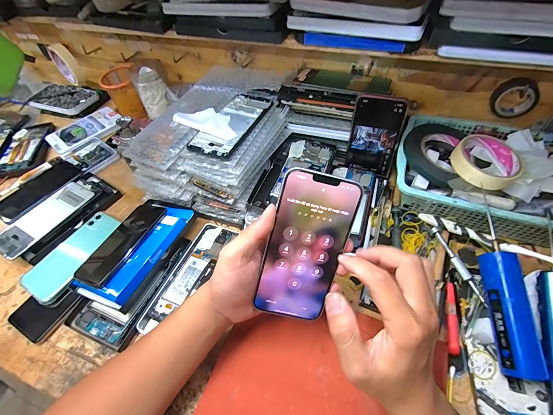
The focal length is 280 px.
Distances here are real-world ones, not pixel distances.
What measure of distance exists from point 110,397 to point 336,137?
0.459 metres

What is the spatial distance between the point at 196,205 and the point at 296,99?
245 millimetres

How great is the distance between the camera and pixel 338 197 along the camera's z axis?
0.265m

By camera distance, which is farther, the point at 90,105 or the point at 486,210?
the point at 90,105

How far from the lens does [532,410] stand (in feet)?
0.950

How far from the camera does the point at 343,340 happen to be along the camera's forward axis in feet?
0.738

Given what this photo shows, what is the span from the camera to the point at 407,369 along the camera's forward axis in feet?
0.733

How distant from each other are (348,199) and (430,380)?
0.570 ft

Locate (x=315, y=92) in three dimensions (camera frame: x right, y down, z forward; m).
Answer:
(0.063, -0.186, 0.452)

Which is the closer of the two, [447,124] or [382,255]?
[382,255]

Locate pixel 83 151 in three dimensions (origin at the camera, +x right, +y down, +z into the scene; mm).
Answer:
(-409, -118, 589)

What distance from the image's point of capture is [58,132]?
633 mm

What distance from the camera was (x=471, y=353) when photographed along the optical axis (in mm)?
325

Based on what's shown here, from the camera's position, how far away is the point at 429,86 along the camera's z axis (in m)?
0.450

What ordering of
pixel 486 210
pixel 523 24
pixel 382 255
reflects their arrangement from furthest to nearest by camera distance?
1. pixel 486 210
2. pixel 523 24
3. pixel 382 255

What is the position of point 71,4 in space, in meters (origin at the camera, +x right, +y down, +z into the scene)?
(-0.404, -0.399, 0.548)

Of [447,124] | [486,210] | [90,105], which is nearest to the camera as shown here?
[486,210]

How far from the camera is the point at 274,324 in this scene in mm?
359

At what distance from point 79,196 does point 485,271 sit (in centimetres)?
63.5

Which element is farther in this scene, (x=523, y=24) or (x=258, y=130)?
(x=258, y=130)

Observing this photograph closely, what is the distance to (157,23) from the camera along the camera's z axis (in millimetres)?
473

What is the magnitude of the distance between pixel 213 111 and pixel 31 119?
55.4cm

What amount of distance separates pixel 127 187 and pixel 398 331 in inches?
20.52
